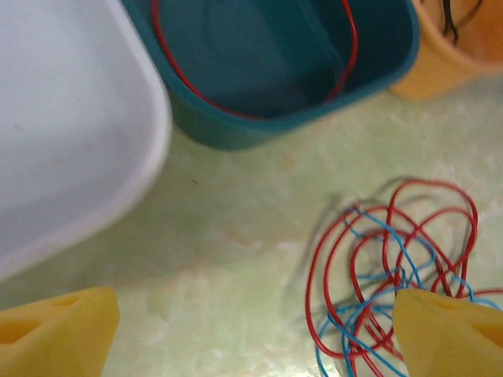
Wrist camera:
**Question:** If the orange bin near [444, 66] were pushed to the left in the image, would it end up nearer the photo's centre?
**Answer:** yes

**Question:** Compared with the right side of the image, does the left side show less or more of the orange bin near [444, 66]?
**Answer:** less

